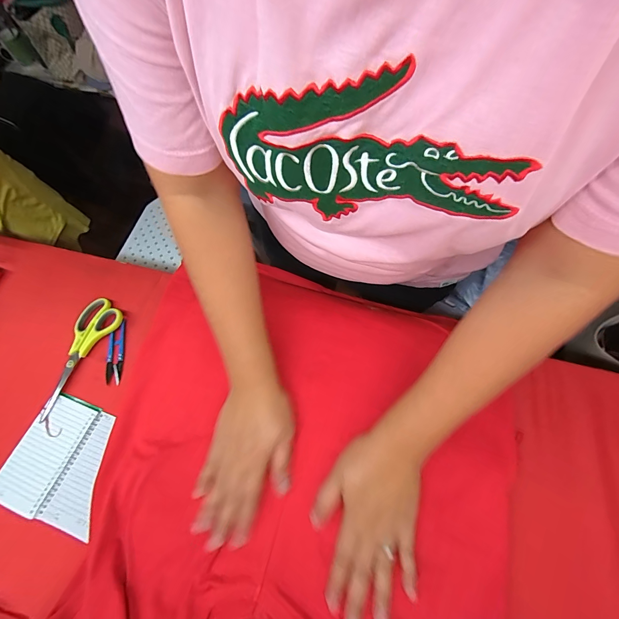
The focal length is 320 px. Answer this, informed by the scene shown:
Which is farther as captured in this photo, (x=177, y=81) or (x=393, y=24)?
(x=177, y=81)

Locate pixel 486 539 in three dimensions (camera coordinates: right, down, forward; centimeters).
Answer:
(19.3, 25.2, 34.9)

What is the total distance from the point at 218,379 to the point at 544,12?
1.442 feet

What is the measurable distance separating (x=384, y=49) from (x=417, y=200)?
0.09 m

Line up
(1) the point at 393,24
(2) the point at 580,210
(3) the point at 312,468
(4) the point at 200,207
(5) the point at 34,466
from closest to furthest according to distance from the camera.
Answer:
(1) the point at 393,24 < (2) the point at 580,210 < (4) the point at 200,207 < (3) the point at 312,468 < (5) the point at 34,466

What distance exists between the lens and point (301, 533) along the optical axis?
357mm

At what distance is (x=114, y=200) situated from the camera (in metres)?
1.74

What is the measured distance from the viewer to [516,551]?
13.86 inches

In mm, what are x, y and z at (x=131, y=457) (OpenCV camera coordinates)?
(-226, 188, 404)

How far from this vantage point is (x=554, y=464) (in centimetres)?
39.1

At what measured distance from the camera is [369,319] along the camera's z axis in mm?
442

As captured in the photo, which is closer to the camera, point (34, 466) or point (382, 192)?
point (382, 192)

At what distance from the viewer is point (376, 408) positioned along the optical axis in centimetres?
37.0

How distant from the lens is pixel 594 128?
0.17 meters

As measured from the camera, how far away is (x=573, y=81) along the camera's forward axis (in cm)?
14.0

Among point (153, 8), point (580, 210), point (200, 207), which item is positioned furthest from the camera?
point (200, 207)

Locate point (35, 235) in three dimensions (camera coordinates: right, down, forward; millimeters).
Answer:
(-690, -187, 805)

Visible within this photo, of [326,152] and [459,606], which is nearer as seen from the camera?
[326,152]

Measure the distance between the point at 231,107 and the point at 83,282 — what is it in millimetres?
478

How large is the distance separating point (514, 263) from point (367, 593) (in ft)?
1.20

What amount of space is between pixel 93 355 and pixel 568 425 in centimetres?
67.1

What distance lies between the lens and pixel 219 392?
0.43 metres

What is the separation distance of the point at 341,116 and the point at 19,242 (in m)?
0.69
